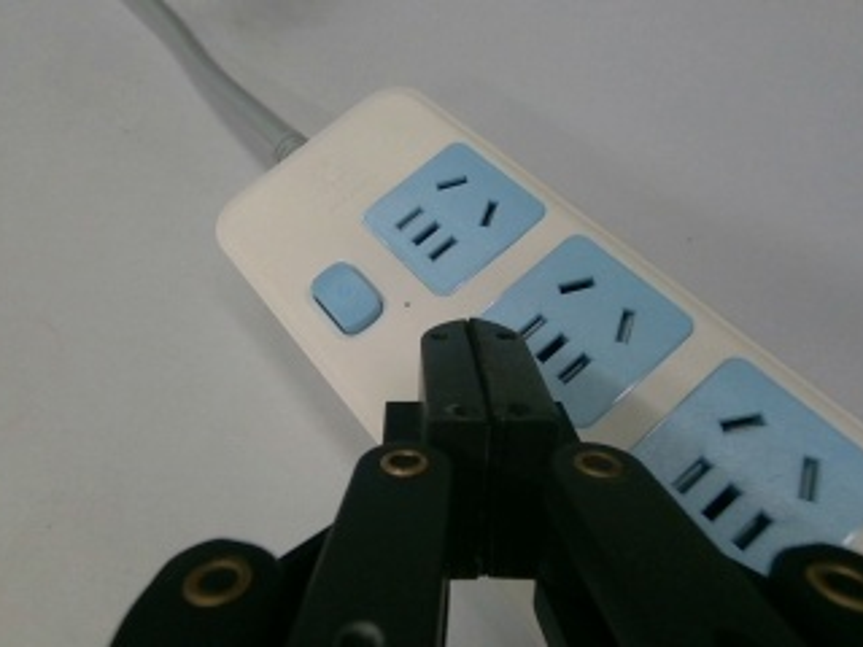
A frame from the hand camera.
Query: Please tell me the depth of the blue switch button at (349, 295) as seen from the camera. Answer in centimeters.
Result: 13.7 centimeters
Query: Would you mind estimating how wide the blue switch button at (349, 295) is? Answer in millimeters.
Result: 13 millimeters
